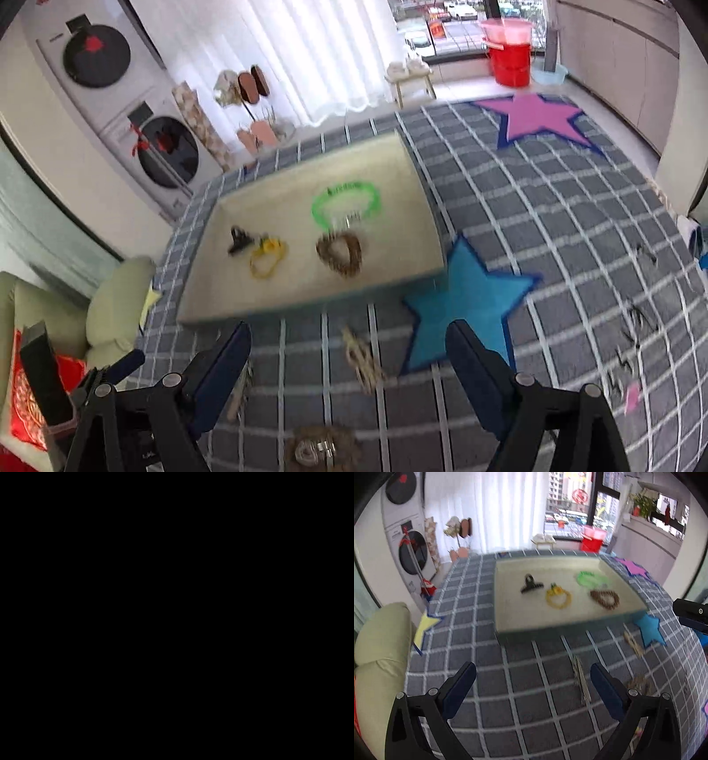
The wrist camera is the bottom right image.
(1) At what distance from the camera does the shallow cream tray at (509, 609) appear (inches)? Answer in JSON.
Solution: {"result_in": 8.6}
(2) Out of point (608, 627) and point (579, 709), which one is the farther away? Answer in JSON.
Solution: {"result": "point (608, 627)"}
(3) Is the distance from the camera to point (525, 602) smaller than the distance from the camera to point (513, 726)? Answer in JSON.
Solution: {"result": false}
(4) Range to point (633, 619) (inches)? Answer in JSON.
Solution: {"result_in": 8.3}
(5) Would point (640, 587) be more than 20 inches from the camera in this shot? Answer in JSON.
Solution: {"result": false}
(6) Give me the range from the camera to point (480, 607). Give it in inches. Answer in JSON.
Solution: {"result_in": 9.0}
